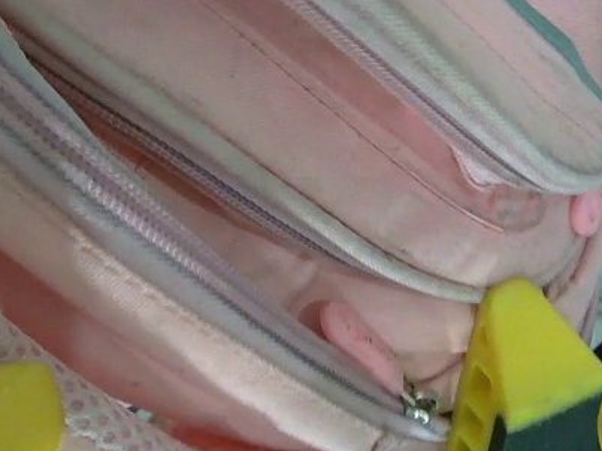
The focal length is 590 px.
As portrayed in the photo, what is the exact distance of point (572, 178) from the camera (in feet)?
0.49

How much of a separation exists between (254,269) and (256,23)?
0.06 metres

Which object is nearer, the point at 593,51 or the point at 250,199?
the point at 250,199

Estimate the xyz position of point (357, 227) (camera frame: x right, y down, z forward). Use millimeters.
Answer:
(13, 0, 138)

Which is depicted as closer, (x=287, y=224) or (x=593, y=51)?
(x=287, y=224)

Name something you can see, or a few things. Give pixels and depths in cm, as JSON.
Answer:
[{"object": "backpack", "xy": [220, 81], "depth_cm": 12.5}]

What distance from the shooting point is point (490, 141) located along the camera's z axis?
0.449ft

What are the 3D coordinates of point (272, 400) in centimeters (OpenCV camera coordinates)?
(-0.6, 3.7, 12.5)

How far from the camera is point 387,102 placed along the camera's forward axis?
14.0 cm

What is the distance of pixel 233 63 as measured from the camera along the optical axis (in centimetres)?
12.6

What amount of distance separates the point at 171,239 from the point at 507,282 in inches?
3.94

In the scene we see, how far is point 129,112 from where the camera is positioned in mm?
121

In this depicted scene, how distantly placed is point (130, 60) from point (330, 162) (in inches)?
1.90

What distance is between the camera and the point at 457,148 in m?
0.14

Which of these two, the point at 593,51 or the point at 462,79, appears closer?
the point at 462,79

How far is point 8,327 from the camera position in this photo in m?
0.10

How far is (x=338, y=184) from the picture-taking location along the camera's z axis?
0.445ft

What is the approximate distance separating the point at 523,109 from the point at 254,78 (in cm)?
6.7
